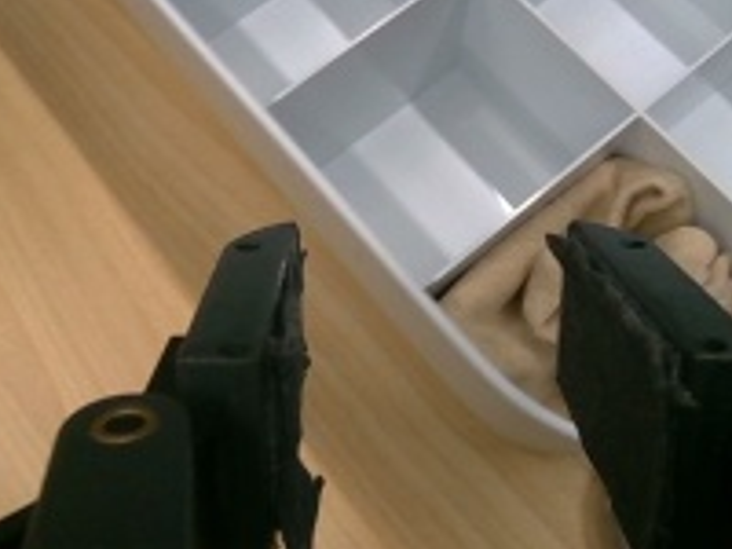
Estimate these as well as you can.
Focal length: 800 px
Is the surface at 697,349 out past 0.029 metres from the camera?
yep
